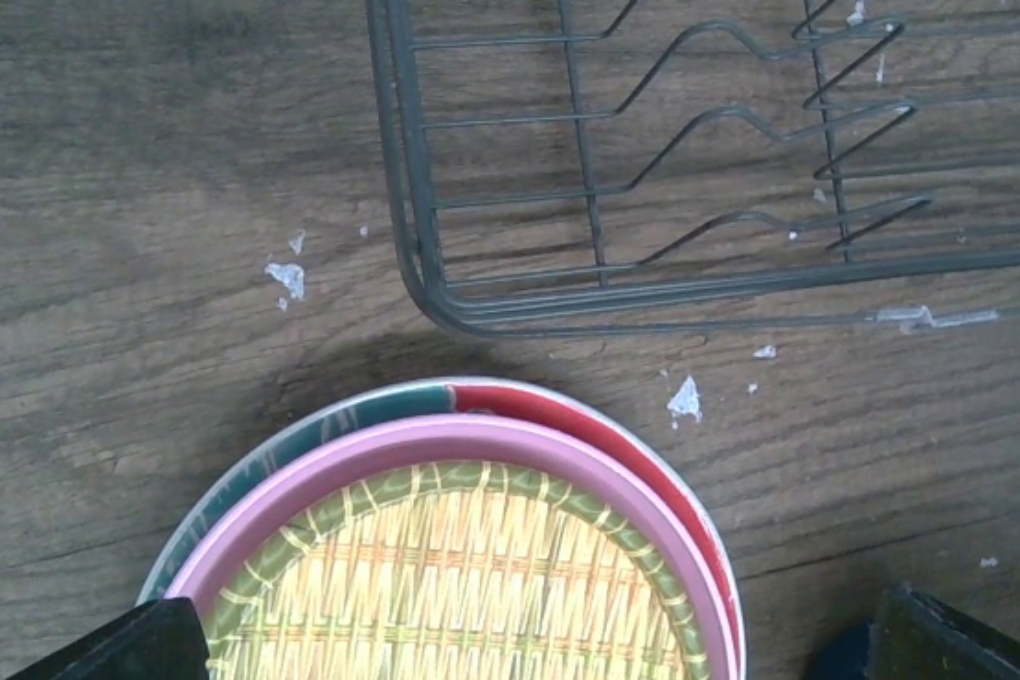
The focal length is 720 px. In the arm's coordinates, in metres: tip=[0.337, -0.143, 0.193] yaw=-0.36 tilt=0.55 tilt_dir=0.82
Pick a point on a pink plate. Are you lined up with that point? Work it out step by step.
Pink plate: pixel (429, 438)
Spot straight below the gripper: (437, 511)
Gap right in the picture ≈ -0.004 m
Gap up in the picture ≈ 0.024 m
Picture right, in the arm's axes = (cos(yaw), sin(yaw)) = (cos(-0.36), sin(-0.36)) = (0.936, -0.352)
Picture up, in the arm's axes = (-sin(yaw), cos(yaw)) = (0.352, 0.936)
Move = gap right · picture right + gap up · picture up = -0.004 · (0.936, -0.352) + 0.024 · (0.352, 0.936) = (0.005, 0.024) m
Goal = tip + move = (0.337, -0.143) + (0.005, 0.024) = (0.342, -0.119) m
Length of the move = √(0.005² + 0.024²) = 0.025 m
Lined up (within 0.02 m)? 0.025 ≥ 0.02, so no
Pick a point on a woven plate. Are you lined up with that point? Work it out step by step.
Woven plate: pixel (458, 634)
Spot straight below the gripper: (437, 511)
Gap right in the picture ≈ 0.008 m
Gap up in the picture ≈ -0.043 m
Picture right, in the arm's axes = (cos(yaw), sin(yaw)) = (cos(-0.36), sin(-0.36)) = (0.936, -0.352)
Picture up, in the arm's axes = (-sin(yaw), cos(yaw)) = (0.352, 0.936)
Move = gap right · picture right + gap up · picture up = 0.008 · (0.936, -0.352) + (-0.043) · (0.352, 0.936) = (-0.008, -0.043) m
Goal = tip + move = (0.337, -0.143) + (-0.008, -0.043) = (0.329, -0.186) m
Length of the move = √((-0.008)² + (-0.043)²) = 0.044 m
Lined up (within 0.02 m)? 0.044 ≥ 0.02, so no
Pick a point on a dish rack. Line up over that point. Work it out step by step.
Dish rack: pixel (649, 129)
Spot straight below the gripper: (437, 511)
Gap right in the picture ≈ 0.091 m
Gap up in the picture ≈ 0.151 m
Picture right, in the arm's axes = (cos(yaw), sin(yaw)) = (cos(-0.36), sin(-0.36)) = (0.936, -0.352)
Picture up, in the arm's axes = (-sin(yaw), cos(yaw)) = (0.352, 0.936)
Move = gap right · picture right + gap up · picture up = 0.091 · (0.936, -0.352) + 0.151 · (0.352, 0.936) = (0.138, 0.109) m
Goal = tip + move = (0.337, -0.143) + (0.138, 0.109) = (0.475, -0.034) m
Length of the move = √(0.138² + 0.109²) = 0.176 m
Lined up before the move (within 0.02 m)? 0.176 ≥ 0.02, so no
